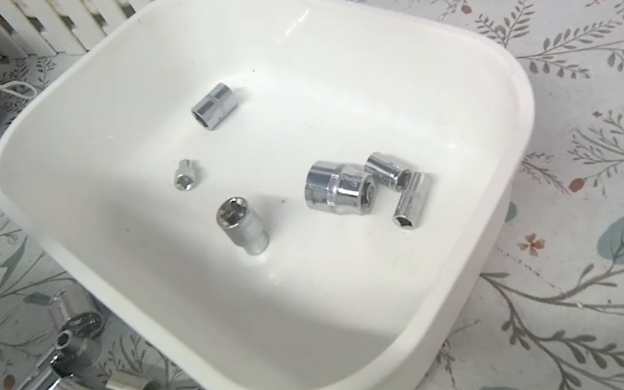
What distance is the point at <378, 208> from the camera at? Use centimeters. 25.0 cm
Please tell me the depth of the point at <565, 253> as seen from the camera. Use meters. 0.204 m
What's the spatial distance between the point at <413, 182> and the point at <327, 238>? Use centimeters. 5.1 cm
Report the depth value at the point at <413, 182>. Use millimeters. 245 mm
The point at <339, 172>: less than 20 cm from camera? no
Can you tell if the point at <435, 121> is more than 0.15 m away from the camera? yes
